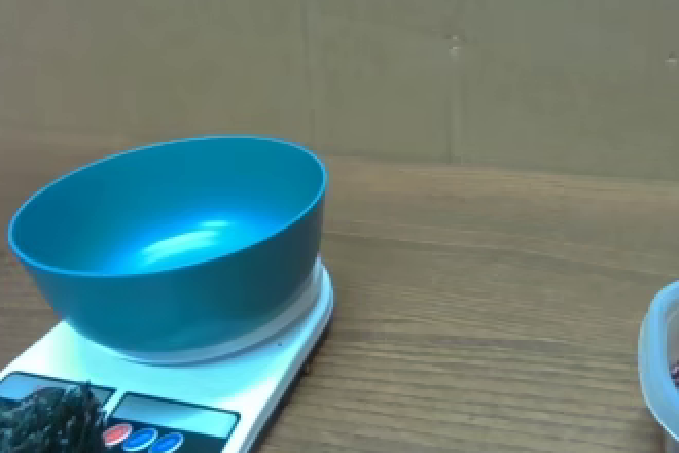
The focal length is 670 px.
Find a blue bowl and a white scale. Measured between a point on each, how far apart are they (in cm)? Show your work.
Blue bowl: at (165, 241), depth: about 43.4 cm
White scale: at (192, 410), depth: about 33.0 cm
Gap in the image plane: about 9.1 cm
Depth gap = 43.4 - 33.0 = 10.4 cm
Total distance = sqrt(gap in the image plane^2 + depth gap^2) = sqrt(9.1^2 + 10.4^2) = 13.8 cm
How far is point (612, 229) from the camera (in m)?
0.527
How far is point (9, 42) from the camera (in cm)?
75.7
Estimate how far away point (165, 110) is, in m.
0.732
